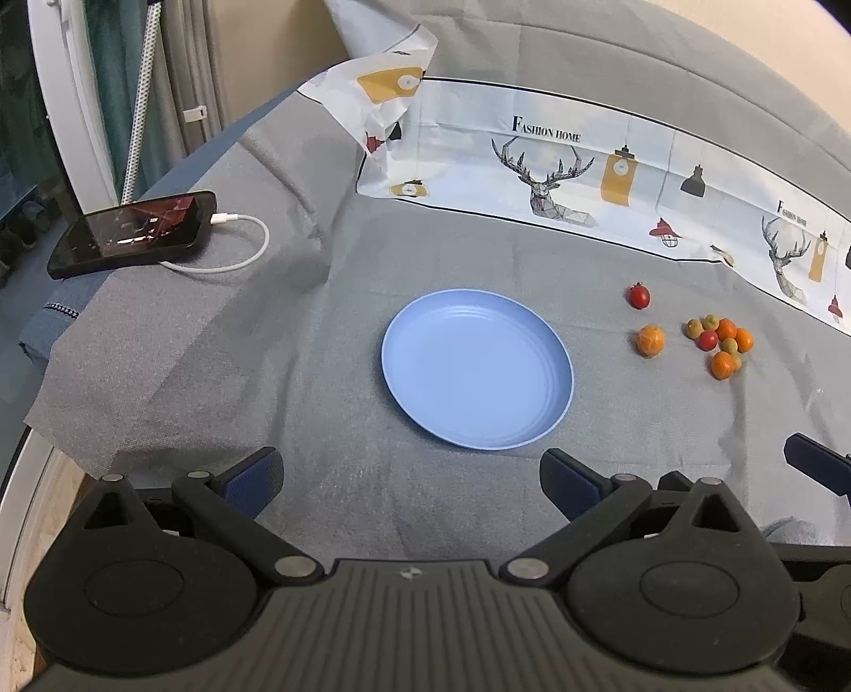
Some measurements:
Query: Of right or left, which half of the picture lacks the black phone?
(a) right
(b) left
Result: a
Query: If the photo were flipped vertically, which side would the black phone be on, left or right?
(a) left
(b) right
Result: a
